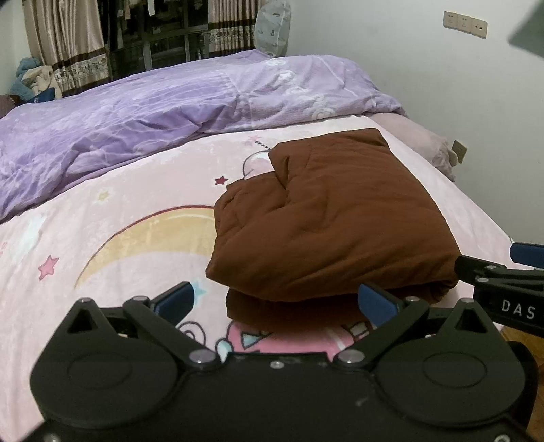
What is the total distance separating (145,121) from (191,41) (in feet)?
9.84

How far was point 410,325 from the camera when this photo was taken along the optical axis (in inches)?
2.83

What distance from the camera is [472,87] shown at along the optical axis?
0.79 m

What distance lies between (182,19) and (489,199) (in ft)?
11.22

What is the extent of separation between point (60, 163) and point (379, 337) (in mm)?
671

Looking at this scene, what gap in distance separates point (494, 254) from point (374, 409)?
38.0 centimetres

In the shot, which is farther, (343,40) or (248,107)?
(343,40)

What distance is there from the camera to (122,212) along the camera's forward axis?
1.189 ft

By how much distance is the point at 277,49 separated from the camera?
76.98 inches

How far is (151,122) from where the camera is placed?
1.735ft

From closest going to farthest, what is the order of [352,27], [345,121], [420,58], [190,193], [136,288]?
[136,288], [190,193], [345,121], [420,58], [352,27]

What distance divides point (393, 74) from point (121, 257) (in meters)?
1.55

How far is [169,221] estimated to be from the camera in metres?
0.35

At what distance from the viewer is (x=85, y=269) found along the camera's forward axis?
0.28 metres

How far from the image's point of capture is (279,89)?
61.2 centimetres

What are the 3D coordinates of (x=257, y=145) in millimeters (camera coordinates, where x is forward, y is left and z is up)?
(477, 37, 152)

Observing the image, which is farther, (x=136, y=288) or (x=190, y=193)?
(x=190, y=193)

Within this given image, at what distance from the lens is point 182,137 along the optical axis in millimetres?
542

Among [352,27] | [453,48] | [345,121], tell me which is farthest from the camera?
[352,27]

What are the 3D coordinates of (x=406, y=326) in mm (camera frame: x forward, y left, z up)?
(72, -43, -34)

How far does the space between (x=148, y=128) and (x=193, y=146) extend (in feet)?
0.53

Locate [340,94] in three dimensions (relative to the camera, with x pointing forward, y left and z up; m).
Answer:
(0.651, -0.182, 0.373)

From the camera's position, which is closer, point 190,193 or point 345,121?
point 190,193
